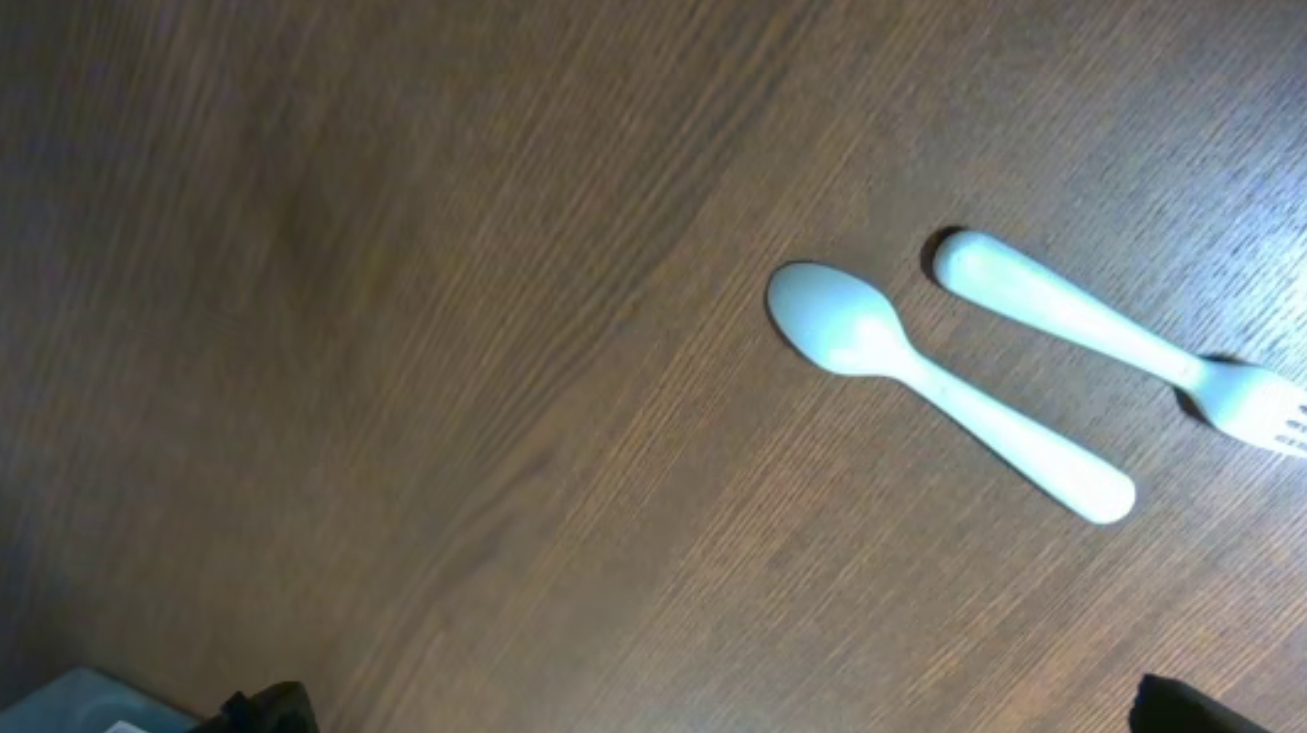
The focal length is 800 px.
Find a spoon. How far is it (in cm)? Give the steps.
Location: (835, 316)
Edges: (773, 279), (1126, 513)
Apparent size = √((1126 - 773)² + (513 - 279)²) = 424 px
Actual size ≈ 16.0 cm
Distance from the camera = focal length × actual size / apparent size = 800 × 16.0 / 424 = 30.2 cm
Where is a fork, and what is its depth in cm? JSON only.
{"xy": [1261, 409], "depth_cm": 27.7}
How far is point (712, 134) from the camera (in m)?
0.275
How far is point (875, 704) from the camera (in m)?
0.348
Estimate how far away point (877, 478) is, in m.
0.312
